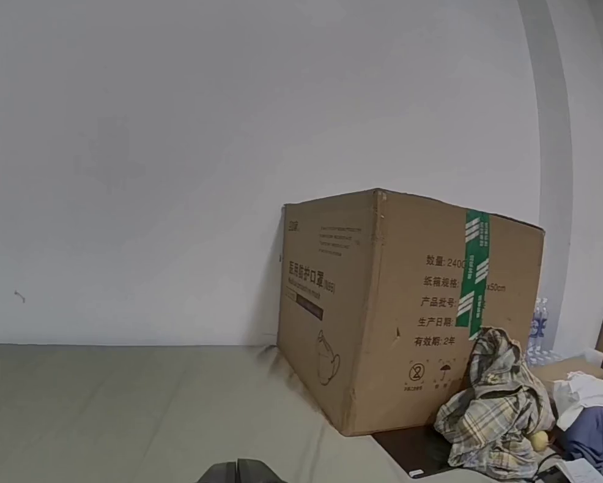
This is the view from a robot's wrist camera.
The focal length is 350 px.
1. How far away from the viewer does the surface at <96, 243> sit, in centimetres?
100.8 centimetres.
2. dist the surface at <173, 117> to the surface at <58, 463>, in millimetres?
1044 millimetres.
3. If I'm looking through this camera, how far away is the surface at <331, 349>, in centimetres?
77.5 centimetres.
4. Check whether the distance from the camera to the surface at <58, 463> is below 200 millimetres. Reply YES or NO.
NO.
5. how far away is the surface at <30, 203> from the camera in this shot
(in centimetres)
92.5 centimetres.
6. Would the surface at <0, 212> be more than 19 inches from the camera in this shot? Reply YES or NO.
YES.
